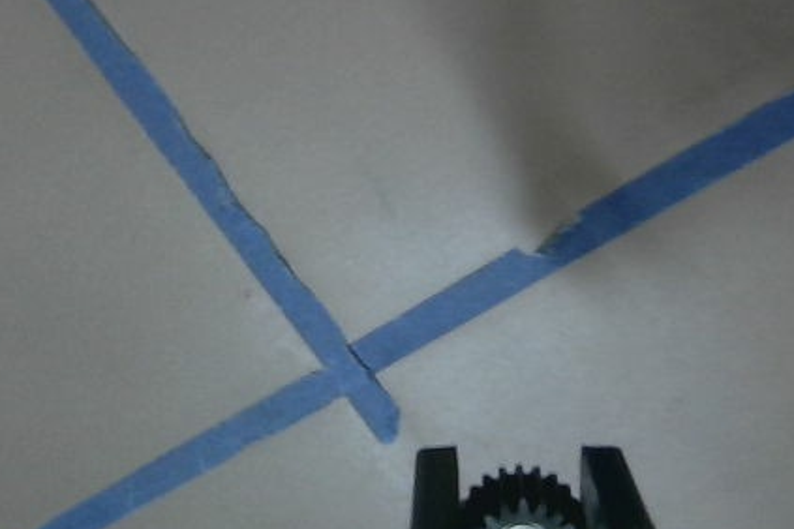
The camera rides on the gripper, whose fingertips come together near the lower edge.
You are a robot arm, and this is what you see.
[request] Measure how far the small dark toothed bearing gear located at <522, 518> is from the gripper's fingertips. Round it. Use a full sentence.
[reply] The small dark toothed bearing gear located at <522, 518> sits 1 in from the gripper's fingertips.
